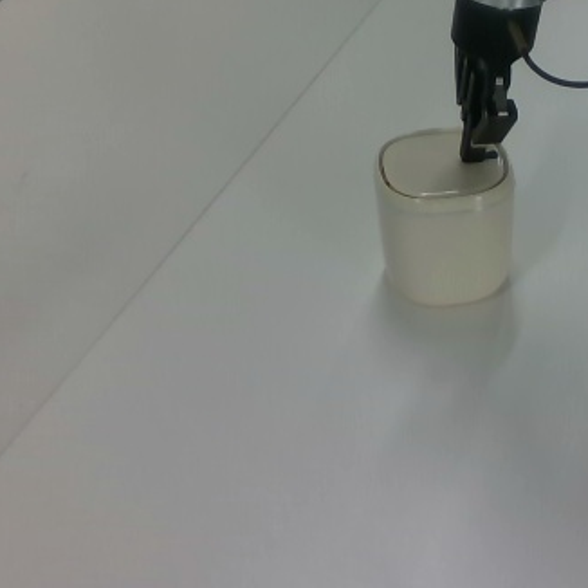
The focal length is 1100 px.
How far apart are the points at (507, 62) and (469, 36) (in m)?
0.04
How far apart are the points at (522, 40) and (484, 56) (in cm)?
3.5
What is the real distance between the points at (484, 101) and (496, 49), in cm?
6.0
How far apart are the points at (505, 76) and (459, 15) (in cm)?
6.7
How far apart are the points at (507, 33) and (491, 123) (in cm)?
8.0
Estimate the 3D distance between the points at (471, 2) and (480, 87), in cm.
8.0
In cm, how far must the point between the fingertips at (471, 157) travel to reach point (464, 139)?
2.1
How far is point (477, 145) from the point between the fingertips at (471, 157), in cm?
3.2
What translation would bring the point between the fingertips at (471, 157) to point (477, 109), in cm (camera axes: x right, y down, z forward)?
0.0, -4.1, -5.8
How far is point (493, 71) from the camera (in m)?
0.95
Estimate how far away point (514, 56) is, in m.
0.94
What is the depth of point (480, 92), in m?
0.98
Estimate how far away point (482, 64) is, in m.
0.97
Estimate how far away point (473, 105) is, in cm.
99.0
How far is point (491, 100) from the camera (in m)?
0.98
